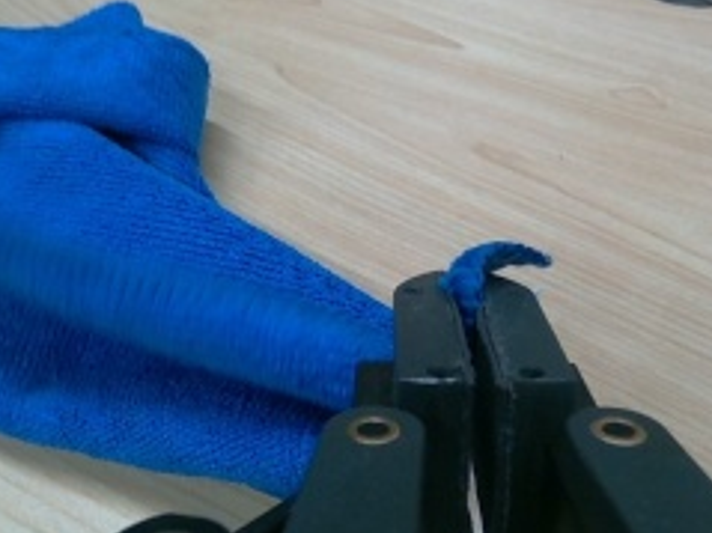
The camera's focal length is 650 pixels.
How far is point x=606, y=126 beyond point x=567, y=433 as seen from the camera? Use cm. -> 16
Compute the depth of point x=665, y=337 in camera coordinates. Use cm. -> 17
Compare the depth of point x=239, y=349 and point x=388, y=254; which is closer to the camera? -> point x=239, y=349
Give me the range from the camera to point x=87, y=108. Use cm. -> 19
Is the camera more than 3.2 centimeters away from point x=641, y=442? Yes or no? -> yes
How far is point x=239, y=349 away from point x=87, y=108? Use cm. -> 11
